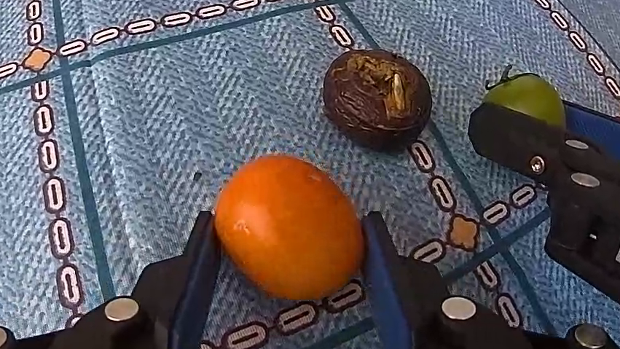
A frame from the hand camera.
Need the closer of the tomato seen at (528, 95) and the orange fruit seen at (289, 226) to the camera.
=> the orange fruit
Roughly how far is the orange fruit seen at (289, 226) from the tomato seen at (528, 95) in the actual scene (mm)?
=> about 97 millimetres
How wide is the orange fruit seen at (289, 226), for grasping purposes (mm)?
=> about 40 millimetres
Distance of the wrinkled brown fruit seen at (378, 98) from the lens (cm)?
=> about 14.7 centimetres
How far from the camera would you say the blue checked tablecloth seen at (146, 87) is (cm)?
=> about 16.6 centimetres
